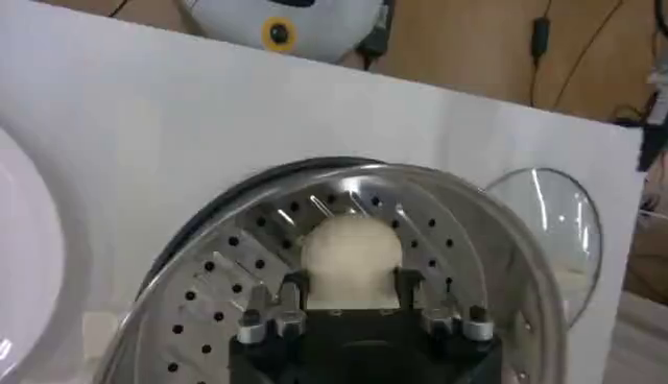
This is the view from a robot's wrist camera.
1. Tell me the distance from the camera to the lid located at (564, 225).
20.0 inches
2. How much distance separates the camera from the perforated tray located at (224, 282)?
9.2 inches
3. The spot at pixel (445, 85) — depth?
46.9 inches
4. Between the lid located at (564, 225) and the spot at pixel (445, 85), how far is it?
31.9 inches
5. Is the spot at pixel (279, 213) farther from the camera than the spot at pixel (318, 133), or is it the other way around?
the spot at pixel (318, 133)
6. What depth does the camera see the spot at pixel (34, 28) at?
11.9 inches
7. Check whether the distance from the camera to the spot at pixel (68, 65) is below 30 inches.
yes
